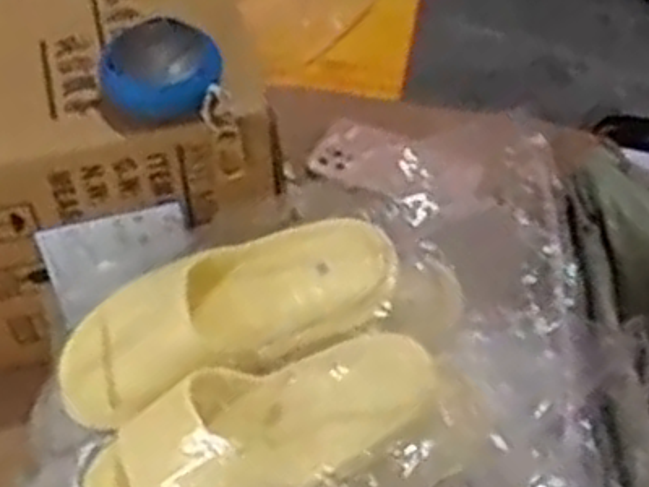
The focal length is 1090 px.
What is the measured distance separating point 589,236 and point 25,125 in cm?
46.9

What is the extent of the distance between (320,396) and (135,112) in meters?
0.22

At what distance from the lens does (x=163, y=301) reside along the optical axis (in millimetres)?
721

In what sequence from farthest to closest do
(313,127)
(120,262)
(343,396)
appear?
(313,127) → (120,262) → (343,396)

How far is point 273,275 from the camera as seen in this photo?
742 millimetres

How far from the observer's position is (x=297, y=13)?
3.781ft

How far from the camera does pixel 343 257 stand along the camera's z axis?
73.5cm

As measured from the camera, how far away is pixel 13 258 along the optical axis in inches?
31.41

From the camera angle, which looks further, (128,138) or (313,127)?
(313,127)

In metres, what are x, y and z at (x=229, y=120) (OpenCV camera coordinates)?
(-0.064, -0.083, 0.752)

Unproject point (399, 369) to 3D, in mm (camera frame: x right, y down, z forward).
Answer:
(47, 78, 678)

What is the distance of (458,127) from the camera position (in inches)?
40.27

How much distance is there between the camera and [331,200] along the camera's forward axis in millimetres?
968

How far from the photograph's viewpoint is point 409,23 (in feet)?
3.75

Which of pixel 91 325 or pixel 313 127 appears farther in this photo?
pixel 313 127

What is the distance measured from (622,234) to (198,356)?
0.39 m

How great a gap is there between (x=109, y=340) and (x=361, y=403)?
0.582ft

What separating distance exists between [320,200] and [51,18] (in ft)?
0.93

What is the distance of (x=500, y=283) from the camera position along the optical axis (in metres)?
0.83

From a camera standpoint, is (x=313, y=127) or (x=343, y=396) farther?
(x=313, y=127)

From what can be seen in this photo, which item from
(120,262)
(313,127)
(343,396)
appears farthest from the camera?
(313,127)

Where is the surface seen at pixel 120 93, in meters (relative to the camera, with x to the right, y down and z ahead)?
(-0.134, -0.098, 0.733)

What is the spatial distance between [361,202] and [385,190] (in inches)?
1.02
